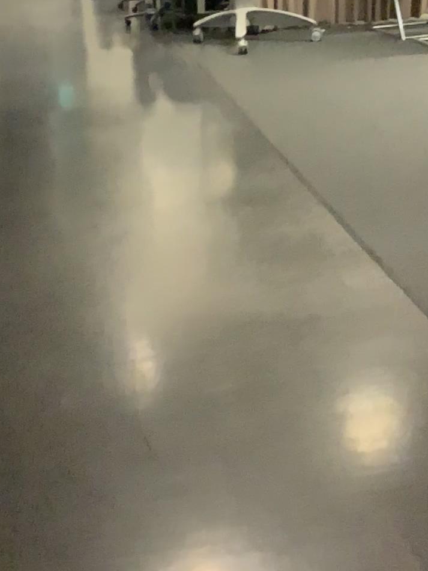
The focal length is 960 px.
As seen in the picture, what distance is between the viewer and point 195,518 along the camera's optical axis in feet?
7.64

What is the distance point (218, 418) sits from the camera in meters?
2.72

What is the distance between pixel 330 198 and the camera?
4.34 meters

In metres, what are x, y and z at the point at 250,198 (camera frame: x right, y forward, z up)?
(0.16, 4.35, 0.40)

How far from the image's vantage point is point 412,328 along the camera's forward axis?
319cm

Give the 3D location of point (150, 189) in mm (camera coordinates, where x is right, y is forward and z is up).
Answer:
(-297, 4478, 451)

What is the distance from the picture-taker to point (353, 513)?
7.67 feet

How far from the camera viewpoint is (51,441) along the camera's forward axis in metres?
2.62

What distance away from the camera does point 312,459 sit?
254 centimetres

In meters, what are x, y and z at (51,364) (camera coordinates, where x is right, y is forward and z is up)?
(-0.51, 3.00, -0.25)

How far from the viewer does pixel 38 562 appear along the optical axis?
2188 millimetres

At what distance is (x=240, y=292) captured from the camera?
3.46 meters
